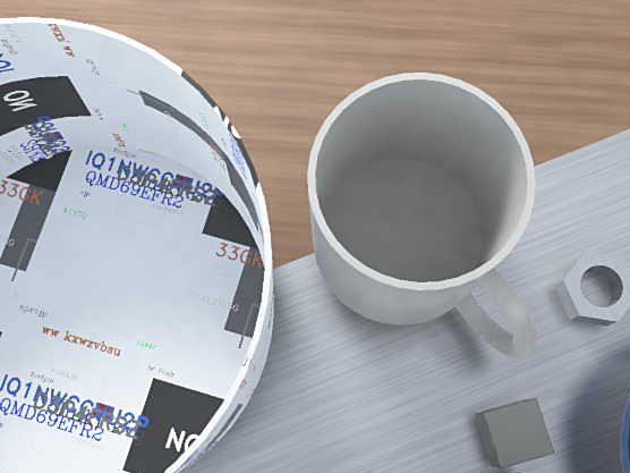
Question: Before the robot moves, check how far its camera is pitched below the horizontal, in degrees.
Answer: ~77°

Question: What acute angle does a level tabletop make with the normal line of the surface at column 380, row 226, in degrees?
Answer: ~90°

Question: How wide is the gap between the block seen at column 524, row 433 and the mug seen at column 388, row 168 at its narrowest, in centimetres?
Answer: ~2.5 cm

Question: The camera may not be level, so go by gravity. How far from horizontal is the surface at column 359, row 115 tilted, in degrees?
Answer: ~90°

